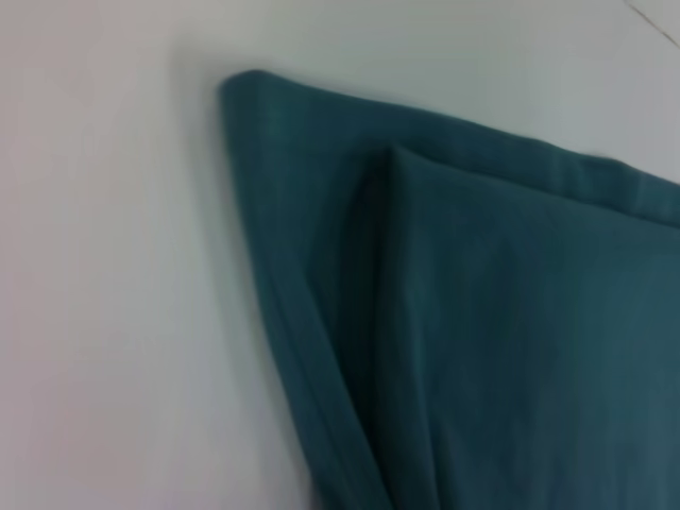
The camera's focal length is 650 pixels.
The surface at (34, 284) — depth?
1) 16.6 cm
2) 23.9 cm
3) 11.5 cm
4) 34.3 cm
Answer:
1
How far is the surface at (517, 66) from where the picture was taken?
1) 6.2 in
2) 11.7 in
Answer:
2
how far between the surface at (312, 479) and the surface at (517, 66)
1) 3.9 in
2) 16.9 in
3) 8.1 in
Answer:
3
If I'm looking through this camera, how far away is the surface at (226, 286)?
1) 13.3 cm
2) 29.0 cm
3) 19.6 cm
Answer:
3
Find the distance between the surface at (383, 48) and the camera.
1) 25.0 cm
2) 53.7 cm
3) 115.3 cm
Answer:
1
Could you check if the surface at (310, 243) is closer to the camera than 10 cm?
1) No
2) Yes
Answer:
1
